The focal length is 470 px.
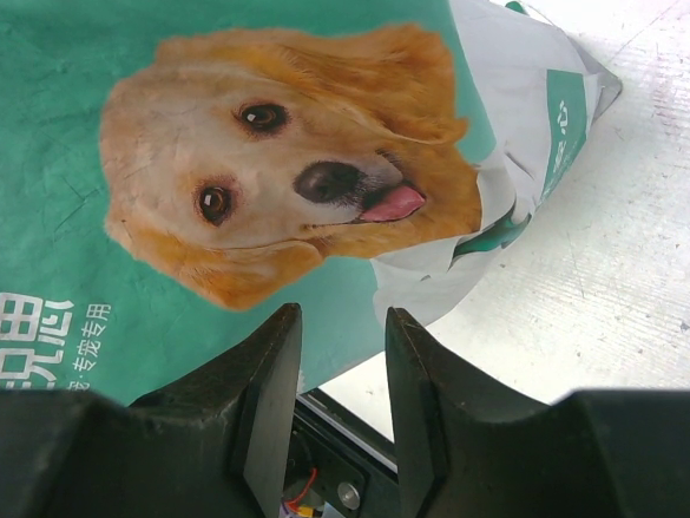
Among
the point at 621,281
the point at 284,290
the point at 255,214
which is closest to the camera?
the point at 255,214

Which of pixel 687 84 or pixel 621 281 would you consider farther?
pixel 621 281

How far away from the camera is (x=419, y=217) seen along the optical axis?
15.9 centimetres

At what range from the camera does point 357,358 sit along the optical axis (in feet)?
0.709

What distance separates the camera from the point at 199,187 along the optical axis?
0.437 feet

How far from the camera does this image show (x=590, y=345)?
0.326 meters

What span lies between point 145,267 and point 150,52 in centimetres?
6.5

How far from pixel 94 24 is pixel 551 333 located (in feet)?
1.103

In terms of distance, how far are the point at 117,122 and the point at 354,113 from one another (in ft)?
0.202

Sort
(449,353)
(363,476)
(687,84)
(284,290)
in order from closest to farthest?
(449,353), (284,290), (687,84), (363,476)

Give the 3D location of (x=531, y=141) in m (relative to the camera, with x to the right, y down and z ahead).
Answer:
(0.080, -0.051, 0.198)

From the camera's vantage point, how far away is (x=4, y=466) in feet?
0.099

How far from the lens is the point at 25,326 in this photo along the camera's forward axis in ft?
0.451

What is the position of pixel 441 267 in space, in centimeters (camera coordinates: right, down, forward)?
(4.0, 0.3, 19.0)

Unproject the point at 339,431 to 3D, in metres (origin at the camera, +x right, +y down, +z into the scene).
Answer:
(-0.006, 0.191, 0.514)

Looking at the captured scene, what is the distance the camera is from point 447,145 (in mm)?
141

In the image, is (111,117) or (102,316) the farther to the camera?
(102,316)

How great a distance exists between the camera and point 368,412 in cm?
47.9

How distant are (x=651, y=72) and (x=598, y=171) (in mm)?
65

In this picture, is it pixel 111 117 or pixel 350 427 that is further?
pixel 350 427

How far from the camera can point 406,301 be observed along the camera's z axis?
8.18 inches

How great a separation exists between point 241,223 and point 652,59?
0.279 m
